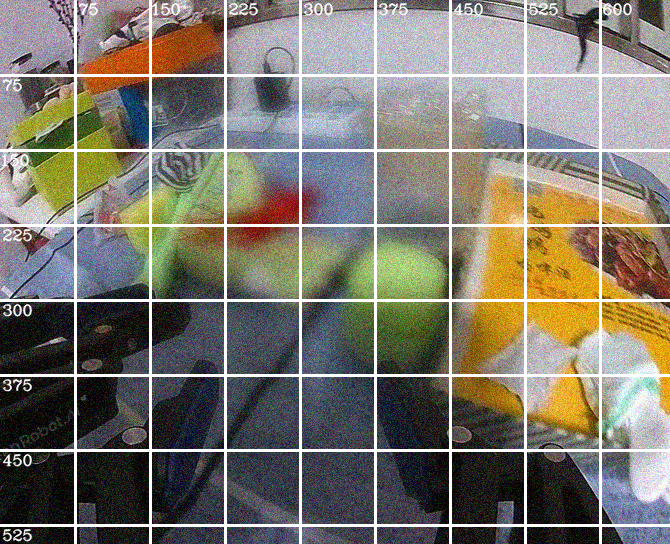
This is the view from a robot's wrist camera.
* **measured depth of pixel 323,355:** 21 centimetres
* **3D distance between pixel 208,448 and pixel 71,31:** 103 centimetres
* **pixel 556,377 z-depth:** 17 centimetres
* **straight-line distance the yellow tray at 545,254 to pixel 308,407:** 23 centimetres
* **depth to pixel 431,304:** 16 centimetres
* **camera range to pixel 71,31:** 52 centimetres
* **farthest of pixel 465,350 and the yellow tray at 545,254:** the yellow tray at 545,254
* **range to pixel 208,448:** 16 centimetres
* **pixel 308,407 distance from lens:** 18 centimetres
